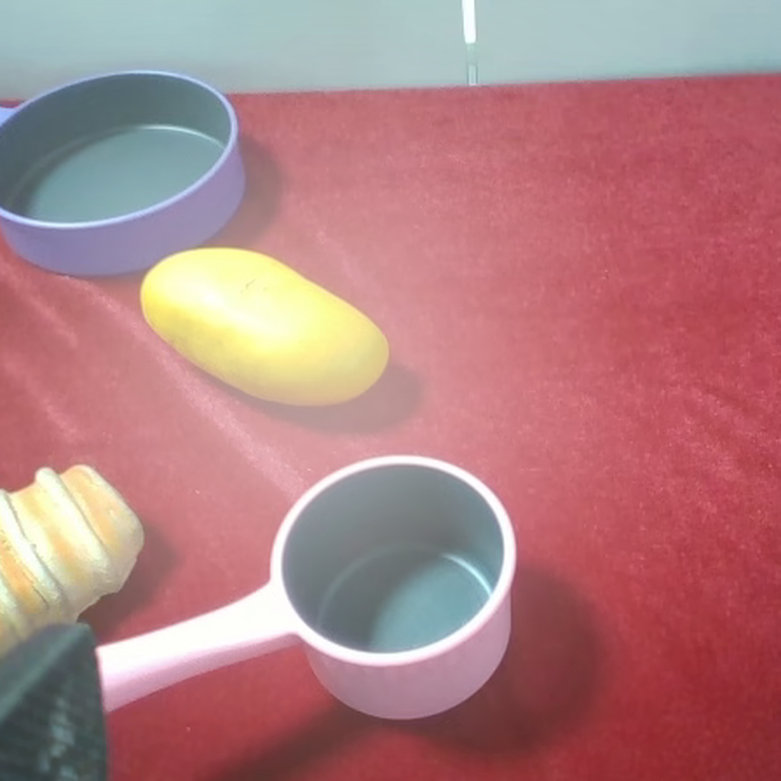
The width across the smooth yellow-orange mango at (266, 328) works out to 2.3 inches.
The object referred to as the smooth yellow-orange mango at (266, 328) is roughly 4.5 inches long.
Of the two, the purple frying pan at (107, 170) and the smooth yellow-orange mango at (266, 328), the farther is the purple frying pan.
